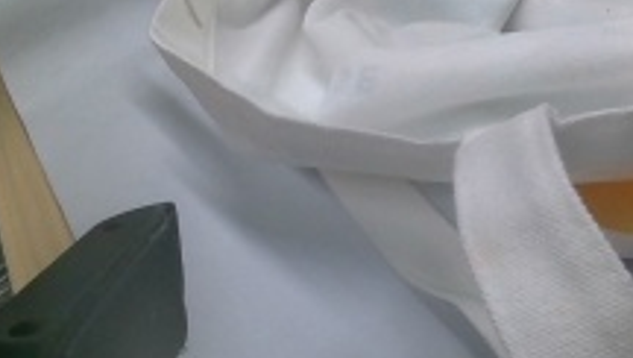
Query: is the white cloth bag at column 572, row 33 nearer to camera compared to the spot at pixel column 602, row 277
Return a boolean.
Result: False
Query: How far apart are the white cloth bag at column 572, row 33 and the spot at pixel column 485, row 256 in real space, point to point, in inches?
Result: 4.6 in.
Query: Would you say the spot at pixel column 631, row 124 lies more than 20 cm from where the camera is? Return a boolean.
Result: False
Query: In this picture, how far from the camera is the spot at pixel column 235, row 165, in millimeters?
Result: 268 mm.
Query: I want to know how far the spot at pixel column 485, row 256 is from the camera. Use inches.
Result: 4.5 in.
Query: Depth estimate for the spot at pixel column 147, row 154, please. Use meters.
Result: 0.297 m.
